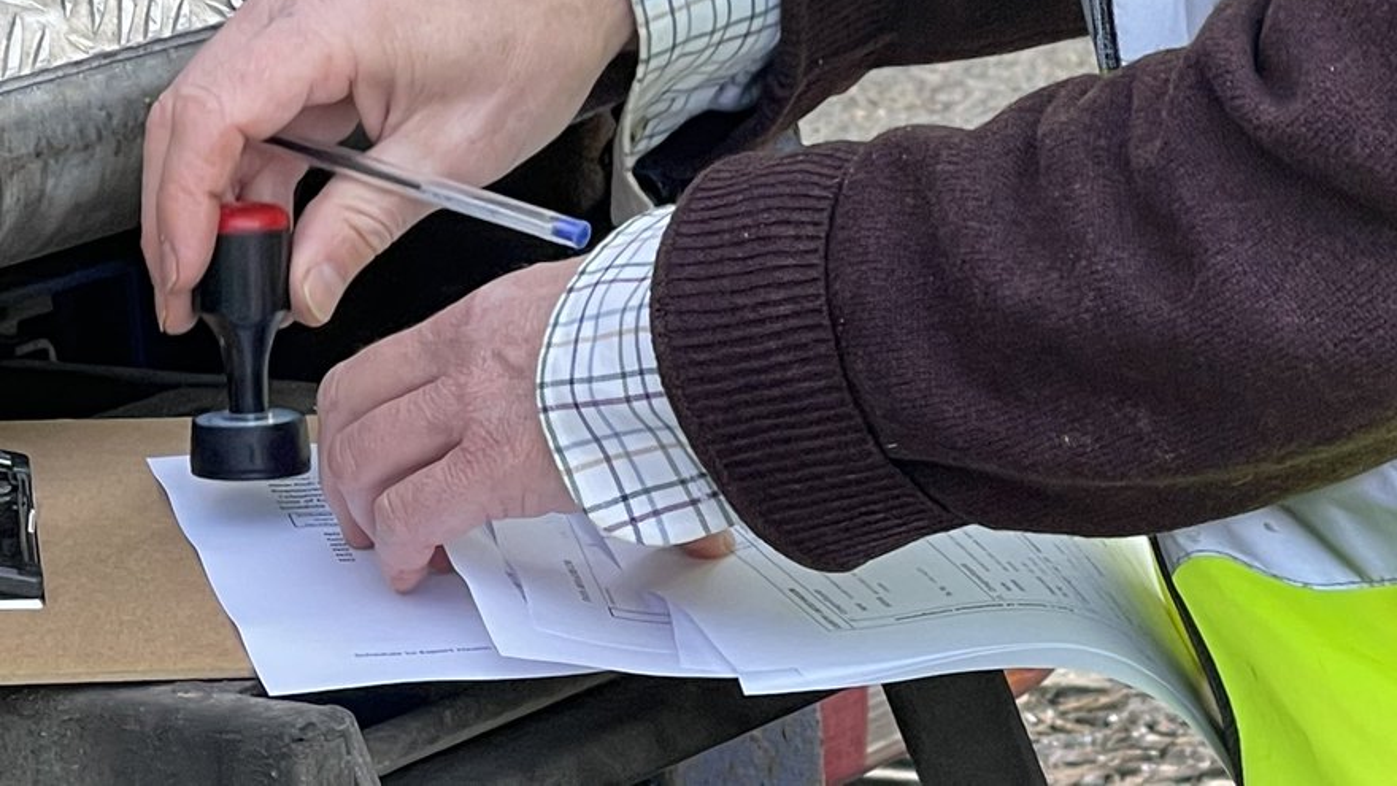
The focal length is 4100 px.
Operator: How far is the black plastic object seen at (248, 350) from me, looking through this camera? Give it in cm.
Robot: Its depth is about 121.6 cm.
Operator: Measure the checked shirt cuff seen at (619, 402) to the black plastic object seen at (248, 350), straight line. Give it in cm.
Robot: Somewhere around 15.7 cm.
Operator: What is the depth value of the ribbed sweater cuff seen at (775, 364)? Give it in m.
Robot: Its depth is about 1.084 m.
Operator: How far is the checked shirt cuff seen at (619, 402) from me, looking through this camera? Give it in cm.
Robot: Maybe 111.3 cm.
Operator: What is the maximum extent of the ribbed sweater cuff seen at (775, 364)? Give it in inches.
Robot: around 4.4 in
